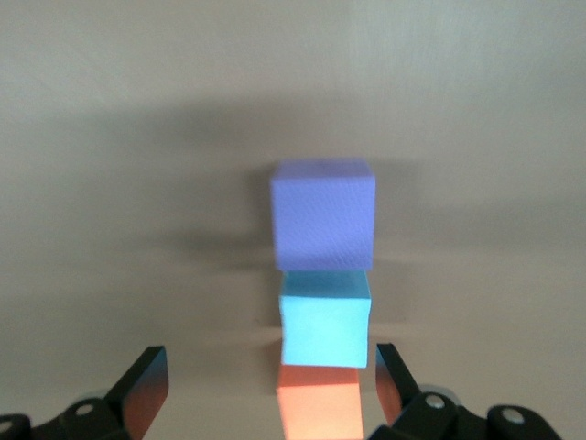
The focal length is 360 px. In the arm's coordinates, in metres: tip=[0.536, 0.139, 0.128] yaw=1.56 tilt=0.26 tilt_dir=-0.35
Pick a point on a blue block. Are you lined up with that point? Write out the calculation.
Blue block: at (322, 196)
Going straight down, the gripper lands at: (288, 267)
Error right in the picture ≈ 0.021 m
Error up in the picture ≈ 0.050 m
Picture right, in the arm's axes = (cos(yaw), sin(yaw)) = (cos(1.56), sin(1.56)) = (0.011, 1.000)
Picture up, in the arm's axes = (-sin(yaw), cos(yaw)) = (-1.000, 0.011)
Move = error right × picture right + error up × picture up = 0.021 × (0.011, 1.000) + 0.050 × (-1.000, 0.011) = (-0.050, 0.022) m
Goal = tip + move = (0.536, 0.139) + (-0.050, 0.022) = (0.486, 0.161) m
Distance to move = √((-0.050)² + 0.022²) = 0.055 m
Lined up (within 0.02 m)? 0.055 ≥ 0.02, so no
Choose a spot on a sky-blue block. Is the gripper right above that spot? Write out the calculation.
Sky-blue block: at (324, 304)
Going straight down, the gripper lands at: (288, 267)
Error right in the picture ≈ 0.024 m
Error up in the picture ≈ -0.017 m
Picture right, in the arm's axes = (cos(yaw), sin(yaw)) = (cos(1.56), sin(1.56)) = (0.011, 1.000)
Picture up, in the arm's axes = (-sin(yaw), cos(yaw)) = (-1.000, 0.011)
Move = error right × picture right + error up × picture up = 0.024 × (0.011, 1.000) + (-0.017) × (-1.000, 0.011) = (0.017, 0.024) m
Goal = tip + move = (0.536, 0.139) + (0.017, 0.024) = (0.553, 0.163) m
Distance to move = √(0.017² + 0.024²) = 0.029 m
Lined up (within 0.02 m)? 0.029 ≥ 0.02, so no
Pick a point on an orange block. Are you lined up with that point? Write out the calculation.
Orange block: at (318, 398)
Going straight down, the gripper lands at: (288, 267)
Error right in the picture ≈ 0.021 m
Error up in the picture ≈ -0.117 m
Picture right, in the arm's axes = (cos(yaw), sin(yaw)) = (cos(1.56), sin(1.56)) = (0.011, 1.000)
Picture up, in the arm's axes = (-sin(yaw), cos(yaw)) = (-1.000, 0.011)
Move = error right × picture right + error up × picture up = 0.021 × (0.011, 1.000) + (-0.117) × (-1.000, 0.011) = (0.117, 0.020) m
Goal = tip + move = (0.536, 0.139) + (0.117, 0.020) = (0.653, 0.159) m
Distance to move = √(0.117² + 0.020²) = 0.119 m
Lined up (within 0.02 m)? 0.119 ≥ 0.02, so no
